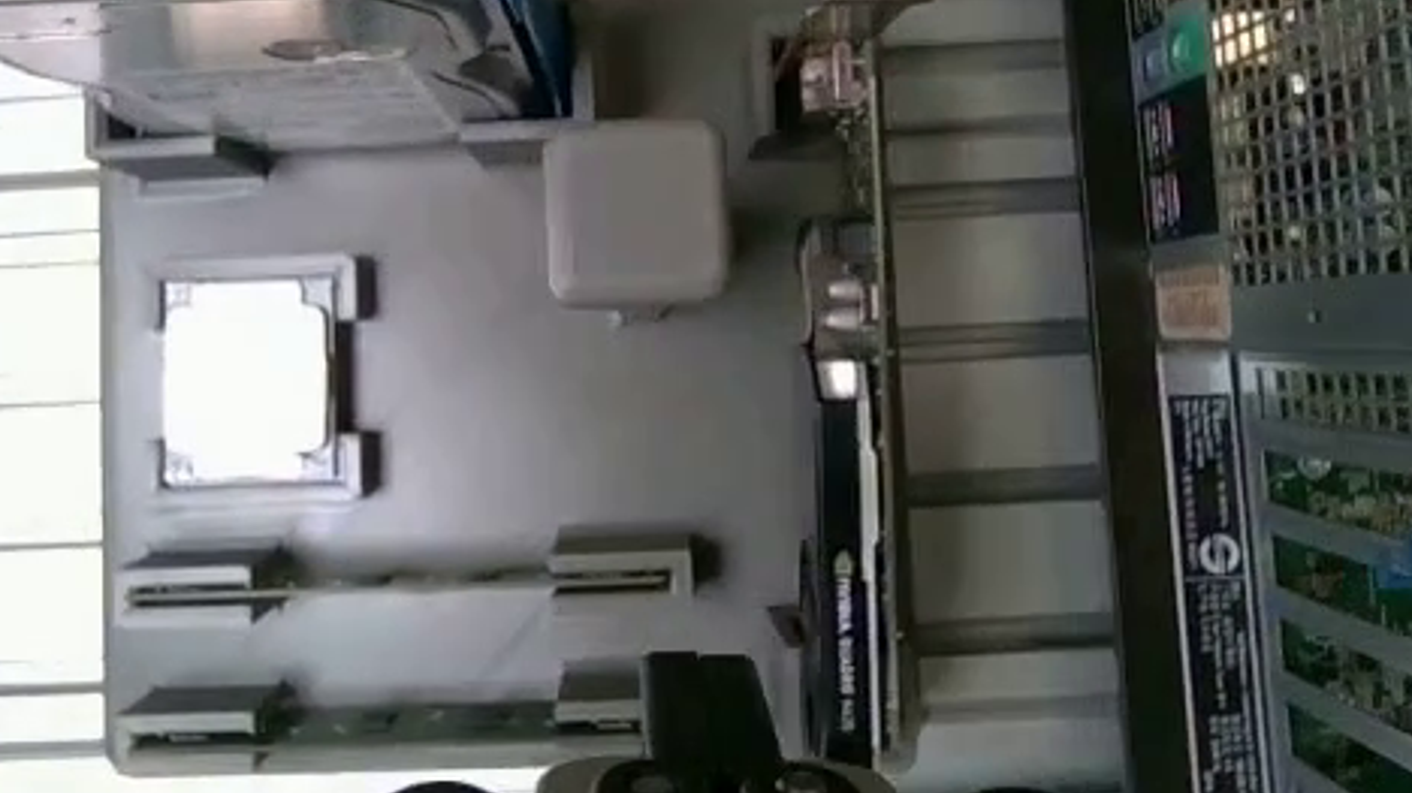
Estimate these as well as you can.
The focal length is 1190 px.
- shallower of the ram and the grey block: The grey block.
- the grey block est. width: 3 cm.
- the processor chip distance from viewpoint: 31 cm.
